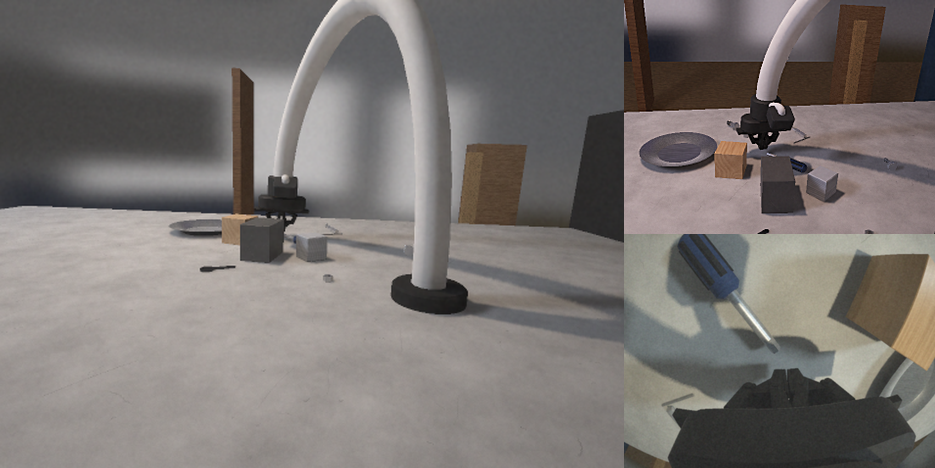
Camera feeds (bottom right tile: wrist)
### How far back from the lens is the plate at (919, 381)? Use a full sentence.
The distance from the camera to the plate at (919, 381) is 14.5cm.

### More than 10cm between the camera and the screwdriver at (720, 279)?
nope

### Which sits closer to the camera, the cube at (905, 305) or the surface at (717, 302), in this frame? Use a full sentence.
Looking at the cube at (905, 305) and the surface at (717, 302), the camera sits closer to the cube at (905, 305).

### What depth does the camera see the surface at (643, 313) at? Use a full sentence.
Looking through the camera, the surface at (643, 313) is about 9.0cm away.

### Is the camera more than 20cm away from the surface at (784, 314)?
nope

